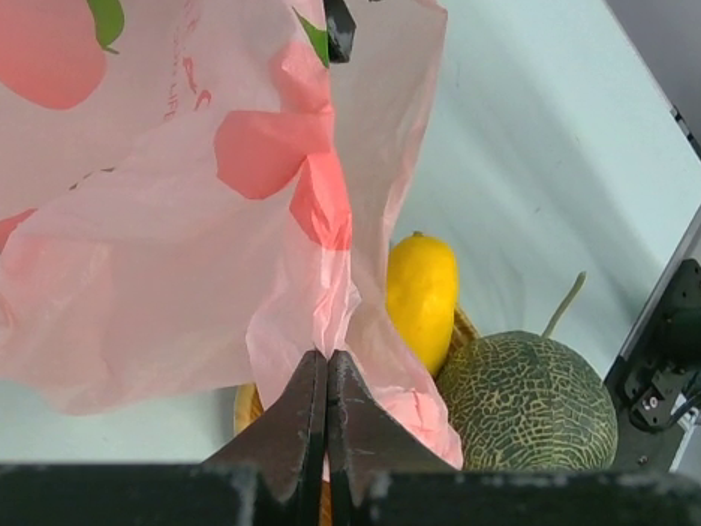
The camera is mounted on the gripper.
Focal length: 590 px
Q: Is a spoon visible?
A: No.
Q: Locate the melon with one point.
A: [526, 403]
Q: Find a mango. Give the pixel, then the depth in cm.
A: [421, 298], 38.4cm
